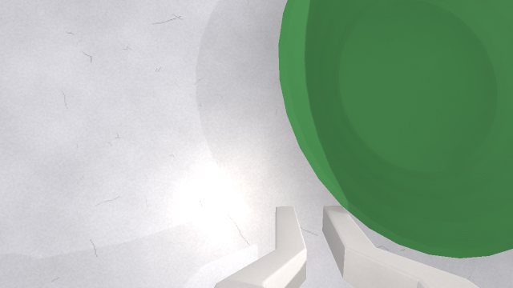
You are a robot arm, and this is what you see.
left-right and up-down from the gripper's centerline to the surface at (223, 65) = Left by 3.6 cm and up by 6.1 cm.
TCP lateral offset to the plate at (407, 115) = Right by 5.1 cm.
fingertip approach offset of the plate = 3.1 cm.
